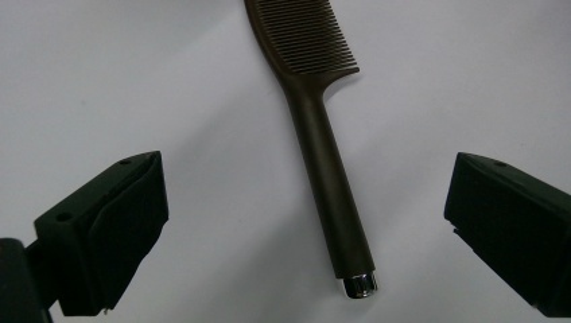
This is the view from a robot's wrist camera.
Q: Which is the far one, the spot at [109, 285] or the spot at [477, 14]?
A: the spot at [477, 14]
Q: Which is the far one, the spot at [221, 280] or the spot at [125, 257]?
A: the spot at [221, 280]
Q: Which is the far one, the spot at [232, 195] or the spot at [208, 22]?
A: the spot at [208, 22]
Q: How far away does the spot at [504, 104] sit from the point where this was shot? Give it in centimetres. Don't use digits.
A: seventeen centimetres
